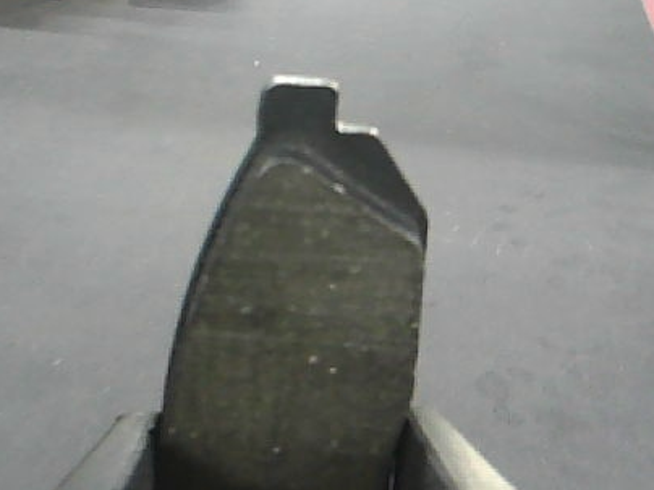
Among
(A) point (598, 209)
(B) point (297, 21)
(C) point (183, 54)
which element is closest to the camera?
(A) point (598, 209)

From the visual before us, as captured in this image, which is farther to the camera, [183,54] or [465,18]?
[465,18]

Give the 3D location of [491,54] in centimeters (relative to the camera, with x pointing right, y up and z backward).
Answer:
(18.8, 21.9, -94.4)

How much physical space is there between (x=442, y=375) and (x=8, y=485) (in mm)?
258

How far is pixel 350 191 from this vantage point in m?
0.12

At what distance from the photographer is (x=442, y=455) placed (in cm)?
10.8

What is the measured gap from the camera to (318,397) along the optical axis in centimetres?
11.5

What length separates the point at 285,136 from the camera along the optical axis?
11.3 centimetres

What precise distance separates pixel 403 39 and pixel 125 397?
640 millimetres

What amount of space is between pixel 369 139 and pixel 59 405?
39.4 cm

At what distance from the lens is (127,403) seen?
1.517ft

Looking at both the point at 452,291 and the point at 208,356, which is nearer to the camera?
the point at 208,356

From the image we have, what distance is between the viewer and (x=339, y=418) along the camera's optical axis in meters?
0.12

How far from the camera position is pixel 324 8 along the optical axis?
104.6 centimetres

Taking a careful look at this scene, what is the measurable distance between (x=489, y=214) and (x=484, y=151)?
0.11 m

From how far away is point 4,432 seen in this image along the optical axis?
0.44m

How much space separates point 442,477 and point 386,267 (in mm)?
31

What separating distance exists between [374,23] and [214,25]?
19.8 cm

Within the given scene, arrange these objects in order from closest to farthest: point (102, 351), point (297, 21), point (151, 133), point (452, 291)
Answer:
1. point (102, 351)
2. point (452, 291)
3. point (151, 133)
4. point (297, 21)

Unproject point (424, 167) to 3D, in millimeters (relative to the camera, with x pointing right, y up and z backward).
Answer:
(87, 69, -722)

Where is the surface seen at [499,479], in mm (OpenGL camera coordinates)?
(22, -30, -104)

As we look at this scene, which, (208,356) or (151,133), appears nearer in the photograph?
(208,356)

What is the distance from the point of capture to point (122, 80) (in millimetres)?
842
